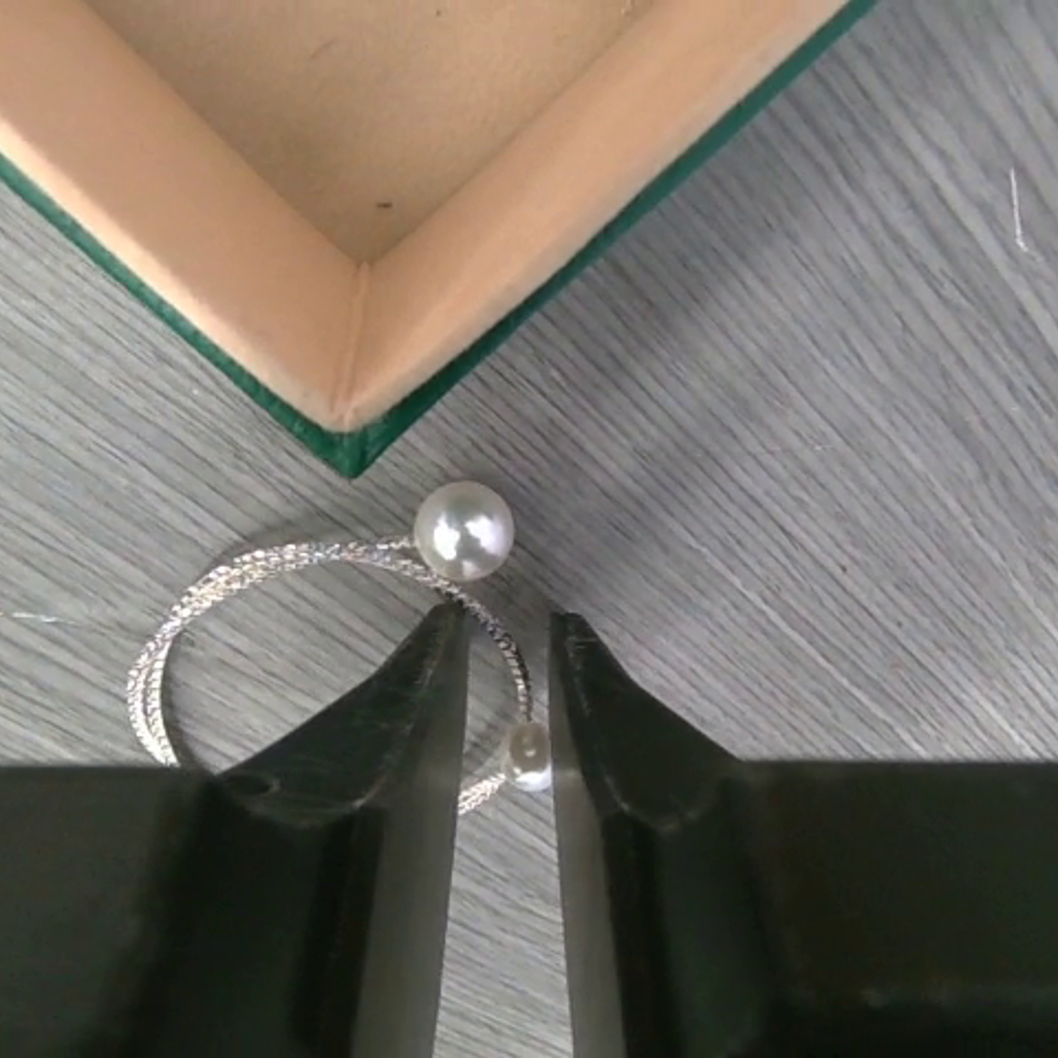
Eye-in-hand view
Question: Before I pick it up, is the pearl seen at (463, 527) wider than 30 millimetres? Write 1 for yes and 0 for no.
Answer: 0

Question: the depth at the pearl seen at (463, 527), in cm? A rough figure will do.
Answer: About 14 centimetres from the camera.

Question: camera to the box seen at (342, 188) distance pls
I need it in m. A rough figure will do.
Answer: Maybe 0.11 metres.

